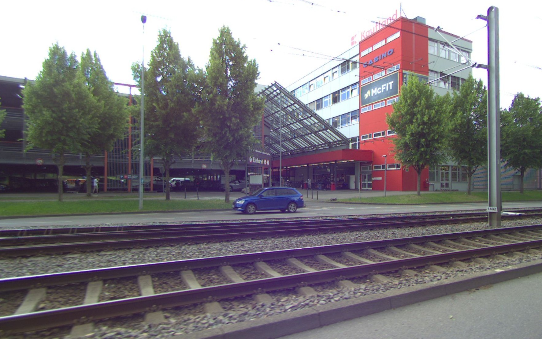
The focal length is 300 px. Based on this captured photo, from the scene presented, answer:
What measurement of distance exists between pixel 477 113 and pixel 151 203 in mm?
34555

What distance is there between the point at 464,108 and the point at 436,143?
928 centimetres

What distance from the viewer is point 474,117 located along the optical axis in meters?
33.5

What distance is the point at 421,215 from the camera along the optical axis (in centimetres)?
1282

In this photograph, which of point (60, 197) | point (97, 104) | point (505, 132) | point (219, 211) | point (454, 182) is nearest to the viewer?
point (219, 211)

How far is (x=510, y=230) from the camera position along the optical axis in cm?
912

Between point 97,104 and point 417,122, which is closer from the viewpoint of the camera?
point 97,104

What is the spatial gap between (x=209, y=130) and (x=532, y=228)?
57.9 ft

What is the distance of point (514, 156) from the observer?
38989 mm

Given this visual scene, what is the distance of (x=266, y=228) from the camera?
879cm

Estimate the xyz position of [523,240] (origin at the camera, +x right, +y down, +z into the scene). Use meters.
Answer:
(5.76, 1.55, 6.80)

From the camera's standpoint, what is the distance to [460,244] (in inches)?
284

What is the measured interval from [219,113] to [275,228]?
14290 mm

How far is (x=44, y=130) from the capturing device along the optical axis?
19.0m

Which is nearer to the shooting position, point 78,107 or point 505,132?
point 78,107

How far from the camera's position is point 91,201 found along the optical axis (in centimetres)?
1961

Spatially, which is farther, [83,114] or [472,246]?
[83,114]

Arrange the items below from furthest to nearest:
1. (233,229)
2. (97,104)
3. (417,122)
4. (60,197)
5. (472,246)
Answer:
1. (417,122)
2. (97,104)
3. (60,197)
4. (233,229)
5. (472,246)

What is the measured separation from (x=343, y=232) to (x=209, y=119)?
15.5 m

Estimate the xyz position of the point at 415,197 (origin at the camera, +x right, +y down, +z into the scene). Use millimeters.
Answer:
(14155, 2661, 29438)

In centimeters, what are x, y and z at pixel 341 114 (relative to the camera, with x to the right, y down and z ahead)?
(1197, -881, 5094)

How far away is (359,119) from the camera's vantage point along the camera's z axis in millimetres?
46667

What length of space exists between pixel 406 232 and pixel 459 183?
145 ft
